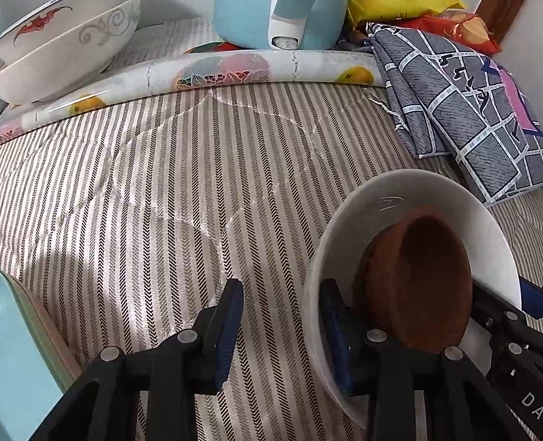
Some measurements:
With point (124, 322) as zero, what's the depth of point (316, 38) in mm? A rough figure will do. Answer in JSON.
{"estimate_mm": 88}
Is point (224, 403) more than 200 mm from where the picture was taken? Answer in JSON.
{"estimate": false}
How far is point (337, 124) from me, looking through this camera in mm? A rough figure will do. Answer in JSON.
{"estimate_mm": 199}
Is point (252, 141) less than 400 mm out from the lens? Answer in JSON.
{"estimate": true}
